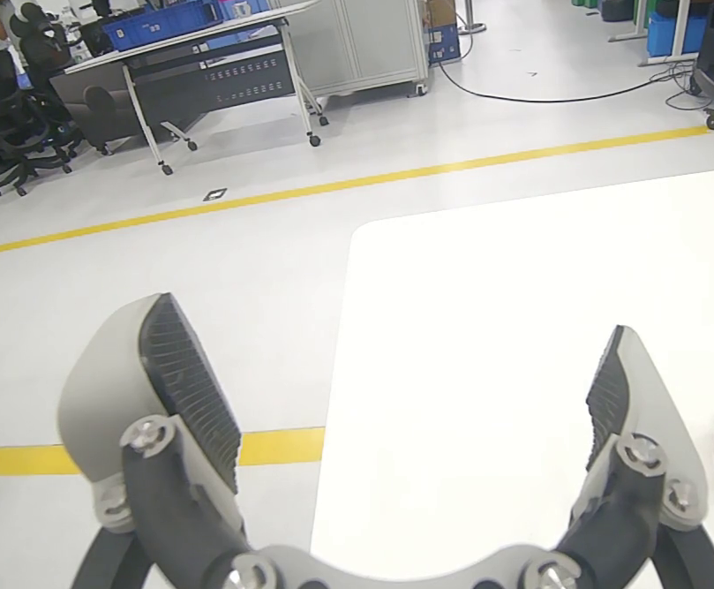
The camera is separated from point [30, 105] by twelve feet.
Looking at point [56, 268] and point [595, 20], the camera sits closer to point [56, 268].
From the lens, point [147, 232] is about eight feet away.
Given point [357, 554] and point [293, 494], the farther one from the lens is point [293, 494].
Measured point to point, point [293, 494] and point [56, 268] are seven feet apart.
